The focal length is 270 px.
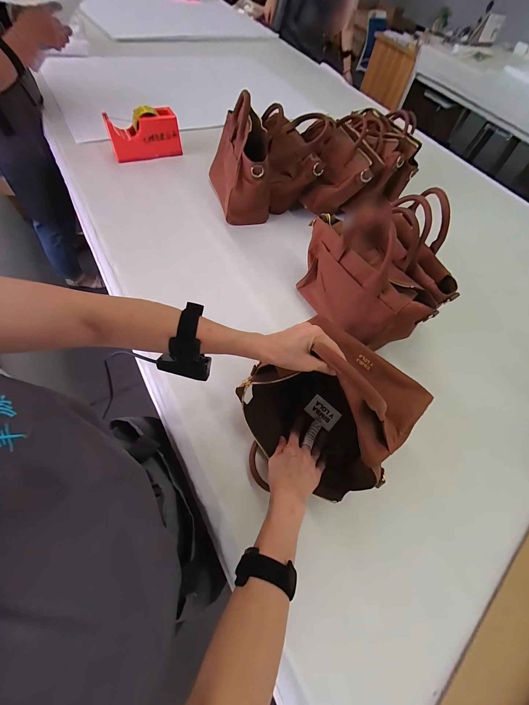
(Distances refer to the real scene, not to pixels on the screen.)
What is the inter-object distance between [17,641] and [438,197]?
71.8cm

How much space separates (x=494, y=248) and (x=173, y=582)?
1100 millimetres

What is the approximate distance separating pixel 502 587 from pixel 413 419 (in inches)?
11.77

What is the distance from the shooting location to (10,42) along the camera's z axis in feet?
2.576

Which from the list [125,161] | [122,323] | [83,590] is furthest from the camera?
[125,161]

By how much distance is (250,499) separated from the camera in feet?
1.382

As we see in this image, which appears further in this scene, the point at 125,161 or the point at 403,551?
the point at 125,161

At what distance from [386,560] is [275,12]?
276.7cm

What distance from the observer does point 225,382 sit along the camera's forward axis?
0.519 m

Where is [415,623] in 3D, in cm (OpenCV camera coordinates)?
(21.4, 38.4, 38.1)

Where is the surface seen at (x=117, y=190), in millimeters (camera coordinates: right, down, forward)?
(-522, -574, 955)

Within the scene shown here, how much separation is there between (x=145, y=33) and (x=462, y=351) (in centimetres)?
213.1

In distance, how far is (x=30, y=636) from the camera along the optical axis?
130 mm

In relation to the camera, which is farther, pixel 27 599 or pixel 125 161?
pixel 125 161

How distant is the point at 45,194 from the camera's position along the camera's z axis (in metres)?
1.077

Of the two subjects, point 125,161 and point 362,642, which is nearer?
point 362,642

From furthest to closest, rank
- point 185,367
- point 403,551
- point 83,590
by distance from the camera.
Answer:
point 403,551
point 185,367
point 83,590

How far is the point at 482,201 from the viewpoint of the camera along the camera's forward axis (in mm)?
792

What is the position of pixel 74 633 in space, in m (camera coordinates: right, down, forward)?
(-0.102, 0.152, 0.145)

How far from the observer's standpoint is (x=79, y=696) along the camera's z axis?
0.133m

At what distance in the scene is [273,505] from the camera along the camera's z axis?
34.6 cm

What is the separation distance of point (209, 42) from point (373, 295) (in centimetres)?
219.4

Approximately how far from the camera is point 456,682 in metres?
0.358
